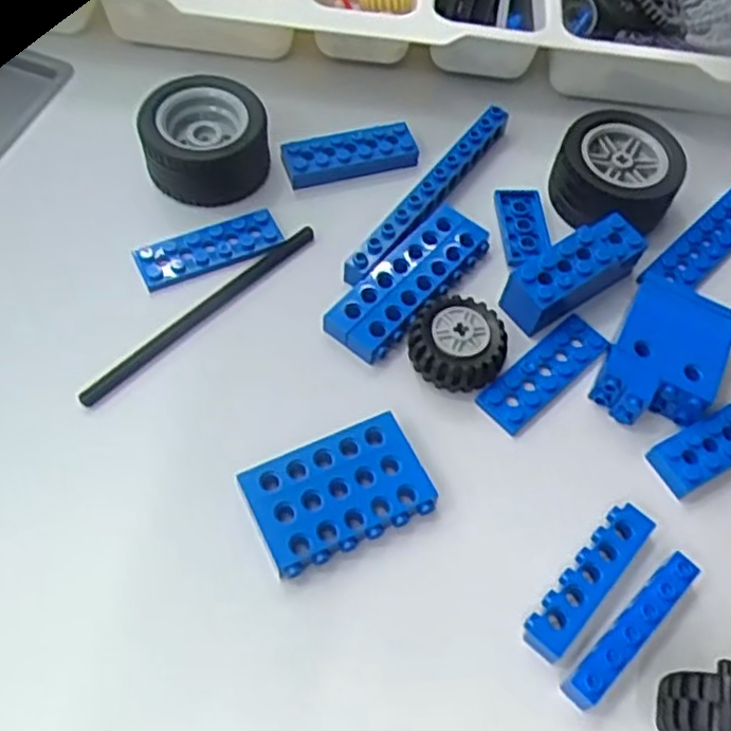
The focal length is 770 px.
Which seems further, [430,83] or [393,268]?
[430,83]

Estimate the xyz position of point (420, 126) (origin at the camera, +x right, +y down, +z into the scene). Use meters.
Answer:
(0.021, -0.093, 0.299)

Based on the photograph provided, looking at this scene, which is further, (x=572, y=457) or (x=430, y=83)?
(x=430, y=83)

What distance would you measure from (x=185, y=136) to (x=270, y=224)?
0.044 meters

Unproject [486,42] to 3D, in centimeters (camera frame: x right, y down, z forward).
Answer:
(4.5, -12.0, 28.6)

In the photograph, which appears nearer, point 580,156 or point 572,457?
point 572,457

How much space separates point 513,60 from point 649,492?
0.570 ft

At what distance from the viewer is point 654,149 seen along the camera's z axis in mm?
268

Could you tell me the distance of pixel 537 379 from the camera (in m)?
0.238

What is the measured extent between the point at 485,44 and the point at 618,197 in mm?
80

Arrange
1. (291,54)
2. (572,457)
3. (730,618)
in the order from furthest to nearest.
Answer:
1. (291,54)
2. (572,457)
3. (730,618)

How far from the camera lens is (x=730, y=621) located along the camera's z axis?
205 millimetres

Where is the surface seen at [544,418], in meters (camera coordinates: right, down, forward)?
(0.055, 0.016, 0.234)

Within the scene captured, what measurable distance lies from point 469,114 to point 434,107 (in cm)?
1.5

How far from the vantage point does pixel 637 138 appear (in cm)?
27.4

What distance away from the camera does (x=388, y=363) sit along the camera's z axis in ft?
0.790

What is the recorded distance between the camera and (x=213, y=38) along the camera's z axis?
0.304 meters

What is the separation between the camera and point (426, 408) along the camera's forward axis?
0.766ft

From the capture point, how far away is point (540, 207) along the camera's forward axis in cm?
27.6

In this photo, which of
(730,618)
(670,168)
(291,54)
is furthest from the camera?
(291,54)

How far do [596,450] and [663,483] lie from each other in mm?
21

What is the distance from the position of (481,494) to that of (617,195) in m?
0.116

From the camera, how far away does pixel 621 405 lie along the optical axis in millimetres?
229
